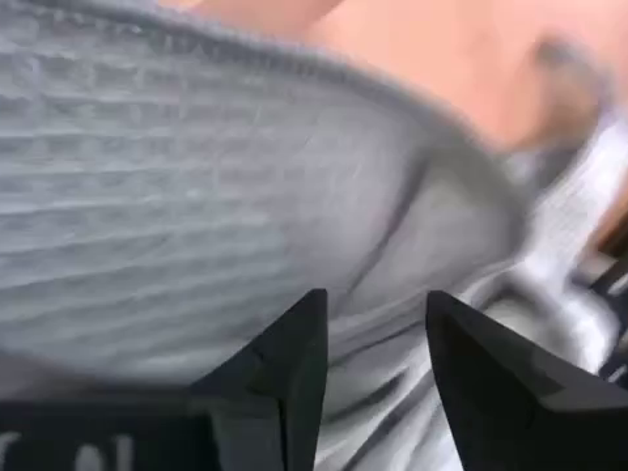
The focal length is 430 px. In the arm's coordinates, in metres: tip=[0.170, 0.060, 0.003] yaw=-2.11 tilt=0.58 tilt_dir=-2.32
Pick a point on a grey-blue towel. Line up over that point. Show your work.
Grey-blue towel: at (373, 249)
Spot straight below the gripper: (335, 261)
Error right in the image ≈ 0.015 m
Error up in the image ≈ 0.000 m
Image right, in the arm's axes = (cos(yaw), sin(yaw)) = (cos(-2.11), sin(-2.11)) = (-0.513, -0.858)
Image up, in the arm's axes = (-sin(yaw), cos(yaw)) = (0.858, -0.513)
Move = error right · image right + error up · image up = 0.015 · (-0.513, -0.858) + 0.000 · (0.858, -0.513) = (-0.008, -0.013) m
Goal = tip + move = (0.170, 0.060) + (-0.008, -0.013) = (0.162, 0.047) m
Distance to move = √((-0.008)² + (-0.013)²) = 0.015 m
Lined up before the move (within 0.02 m)? 0.015 < 0.02, so yes
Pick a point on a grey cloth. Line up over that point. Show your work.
Grey cloth: at (164, 196)
Spot straight below the gripper: (335, 261)
Error right in the image ≈ -0.044 m
Error up in the image ≈ 0.032 m
Image right, in the arm's axes = (cos(yaw), sin(yaw)) = (cos(-2.11), sin(-2.11)) = (-0.513, -0.858)
Image up, in the arm's axes = (-sin(yaw), cos(yaw)) = (0.858, -0.513)
Move = error right · image right + error up · image up = -0.044 · (-0.513, -0.858) + 0.032 · (0.858, -0.513) = (0.050, 0.021) m
Goal = tip + move = (0.170, 0.060) + (0.050, 0.021) = (0.220, 0.081) m
Distance to move = √(0.050² + 0.021²) = 0.054 m
Lined up before the move (within 0.02 m)? 0.054 ≥ 0.02, so no
